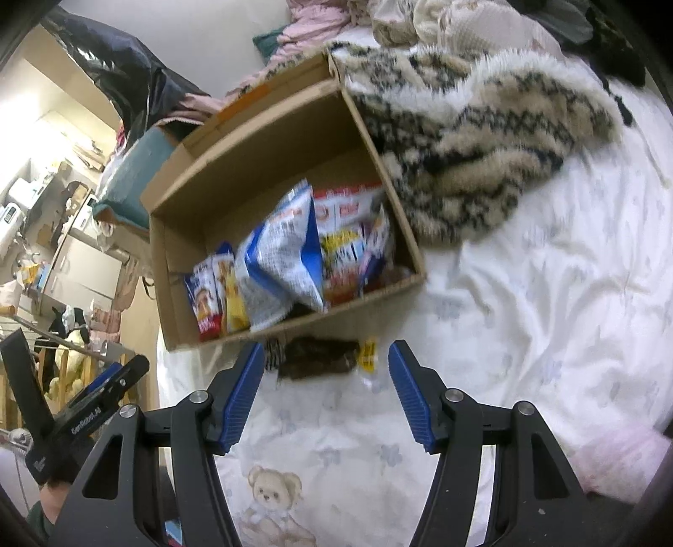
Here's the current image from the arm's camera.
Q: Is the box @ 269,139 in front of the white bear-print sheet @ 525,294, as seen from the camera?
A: No.
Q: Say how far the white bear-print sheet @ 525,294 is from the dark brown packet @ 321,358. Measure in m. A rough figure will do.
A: About 0.20 m.
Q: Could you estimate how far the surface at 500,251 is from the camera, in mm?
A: About 205 mm.
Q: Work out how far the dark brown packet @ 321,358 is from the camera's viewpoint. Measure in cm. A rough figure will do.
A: About 25 cm.
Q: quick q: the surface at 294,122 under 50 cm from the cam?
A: Yes.
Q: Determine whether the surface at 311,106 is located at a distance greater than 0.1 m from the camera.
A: Yes.
